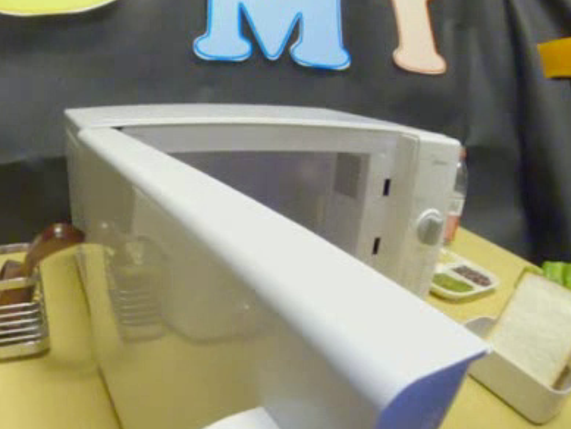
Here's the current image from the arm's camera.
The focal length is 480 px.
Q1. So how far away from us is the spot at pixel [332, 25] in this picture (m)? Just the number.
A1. 0.961

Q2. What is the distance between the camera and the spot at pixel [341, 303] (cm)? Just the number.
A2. 10.8

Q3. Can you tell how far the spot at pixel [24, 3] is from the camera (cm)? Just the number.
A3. 62.1

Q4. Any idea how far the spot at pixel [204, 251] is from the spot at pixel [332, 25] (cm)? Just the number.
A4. 96.1

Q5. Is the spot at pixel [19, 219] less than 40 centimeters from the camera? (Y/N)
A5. N.

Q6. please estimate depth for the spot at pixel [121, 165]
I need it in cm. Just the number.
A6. 22.6

